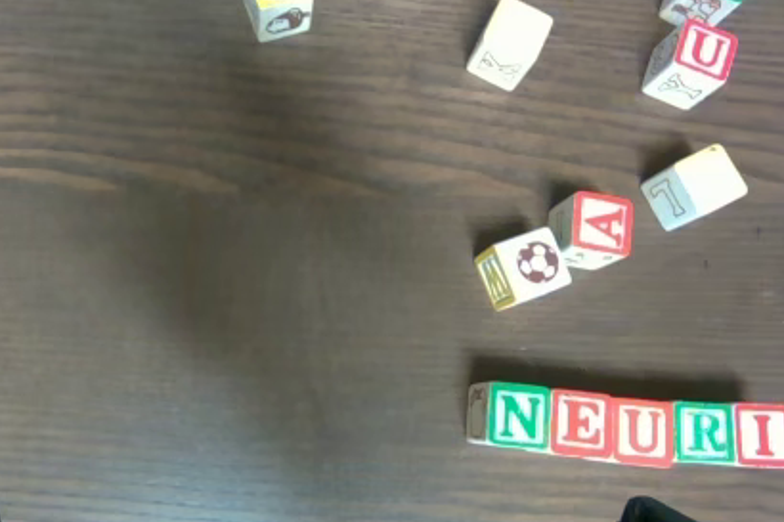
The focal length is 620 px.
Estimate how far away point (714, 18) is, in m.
0.347
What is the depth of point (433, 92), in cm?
34.5
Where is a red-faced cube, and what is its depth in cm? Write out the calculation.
Pixel: (593, 217)
Edge pixels: (553, 230), (631, 230)
Span in the image = 631 - 553 = 78 px
Real span ≈ 3.7 cm
Depth = focal length · real span / span in the image = 620 · 3.7 / 78 = 29.4 cm
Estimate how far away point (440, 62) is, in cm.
34.8
